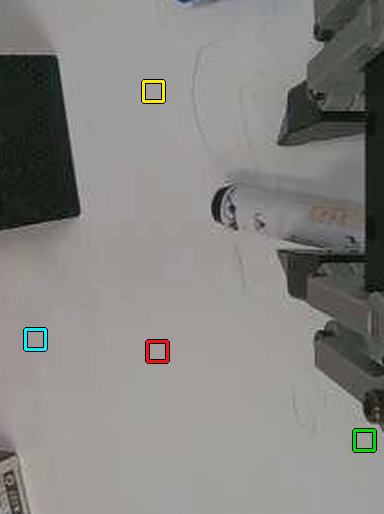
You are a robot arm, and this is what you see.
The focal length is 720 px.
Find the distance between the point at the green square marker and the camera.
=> 23.4 centimeters
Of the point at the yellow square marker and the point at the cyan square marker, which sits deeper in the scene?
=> the point at the cyan square marker
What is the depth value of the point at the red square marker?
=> 29.3 centimeters
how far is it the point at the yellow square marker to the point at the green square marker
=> 14.4 centimeters
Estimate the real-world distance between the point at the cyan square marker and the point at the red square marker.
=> 8.7 centimeters
